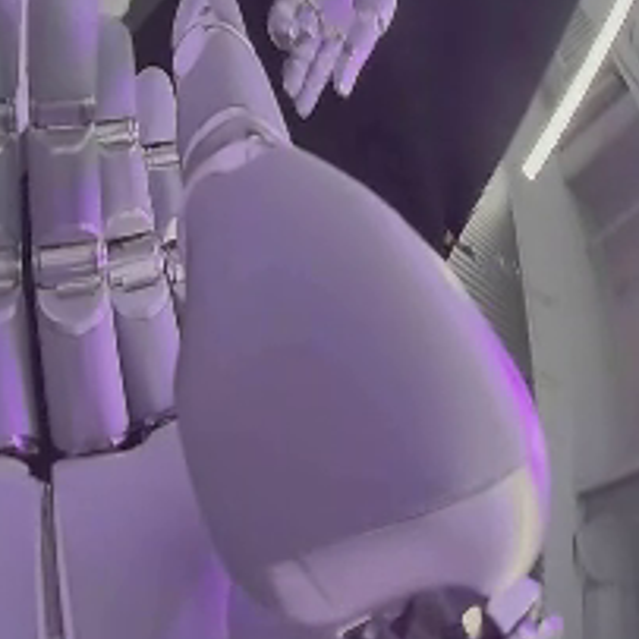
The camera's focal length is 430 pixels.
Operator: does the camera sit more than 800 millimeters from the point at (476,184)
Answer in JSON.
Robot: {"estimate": true}
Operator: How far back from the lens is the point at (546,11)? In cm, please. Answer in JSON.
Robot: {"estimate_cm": 91.3}
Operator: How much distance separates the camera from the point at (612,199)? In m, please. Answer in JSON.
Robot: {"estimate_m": 2.622}
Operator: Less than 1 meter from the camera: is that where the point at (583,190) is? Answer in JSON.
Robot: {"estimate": false}
